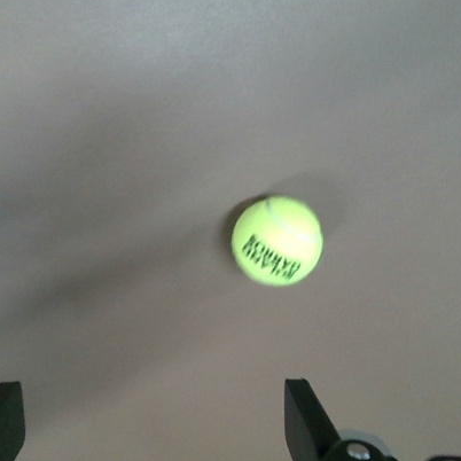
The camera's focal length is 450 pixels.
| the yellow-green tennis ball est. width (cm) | 6.8 |
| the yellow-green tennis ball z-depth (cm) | 31.8 |
